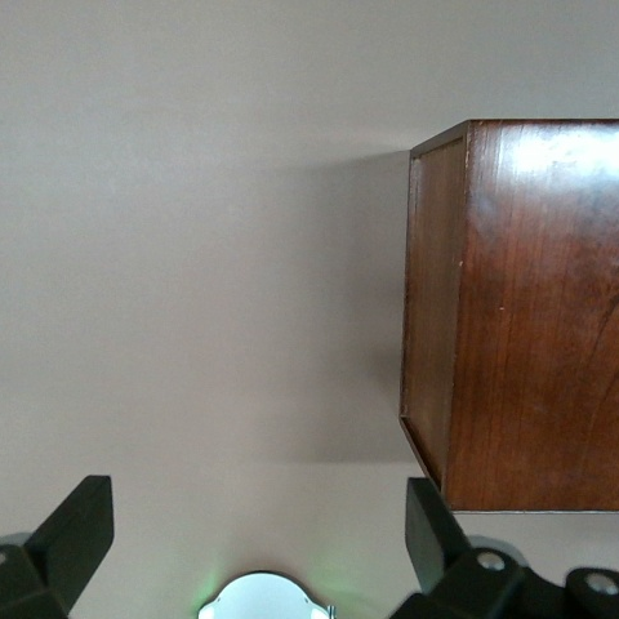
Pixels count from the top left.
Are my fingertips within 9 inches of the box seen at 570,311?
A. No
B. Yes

A

